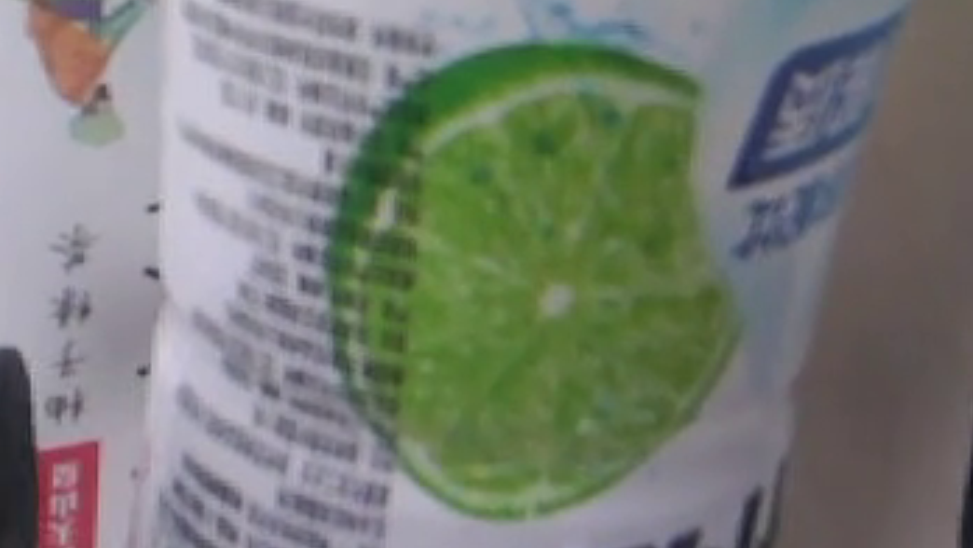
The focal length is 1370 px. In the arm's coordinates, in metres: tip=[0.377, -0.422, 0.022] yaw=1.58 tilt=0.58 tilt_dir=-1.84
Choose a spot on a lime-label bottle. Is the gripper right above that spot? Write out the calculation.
Lime-label bottle: pixel (538, 294)
Where the gripper would land: (523, 455)
Gap right in the image ≈ 0.010 m
Gap up in the image ≈ 0.022 m
Image right, in the arm's axes = (cos(yaw), sin(yaw)) = (cos(1.58), sin(1.58)) = (-0.009, 1.000)
Image up, in the arm's axes = (-sin(yaw), cos(yaw)) = (-1.000, -0.009)
Move = gap right * image right + gap up * image up = 0.010 * (-0.009, 1.000) + 0.022 * (-1.000, -0.009) = (-0.022, 0.010) m
Target = tip + move = (0.377, -0.422) + (-0.022, 0.010) = (0.355, -0.412) m
Length of the move = sqrt((-0.022)^2 + 0.010^2) = 0.024 m
Lined up (within 0.02 m)? 0.024 >= 0.02, so no
